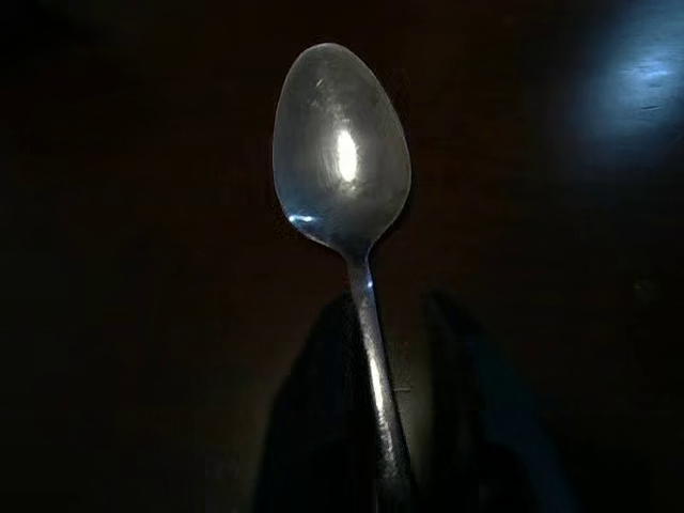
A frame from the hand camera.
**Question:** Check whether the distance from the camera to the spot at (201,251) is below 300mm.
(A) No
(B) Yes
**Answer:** (B) Yes

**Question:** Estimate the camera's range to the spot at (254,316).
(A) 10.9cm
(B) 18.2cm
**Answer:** (A) 10.9cm

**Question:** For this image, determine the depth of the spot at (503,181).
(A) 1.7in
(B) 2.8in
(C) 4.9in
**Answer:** (C) 4.9in

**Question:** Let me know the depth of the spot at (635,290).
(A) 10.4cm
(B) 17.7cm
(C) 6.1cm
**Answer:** (A) 10.4cm

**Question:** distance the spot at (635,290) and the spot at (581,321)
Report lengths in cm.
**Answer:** 1.5cm

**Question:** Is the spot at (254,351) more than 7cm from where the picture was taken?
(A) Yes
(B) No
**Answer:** (A) Yes

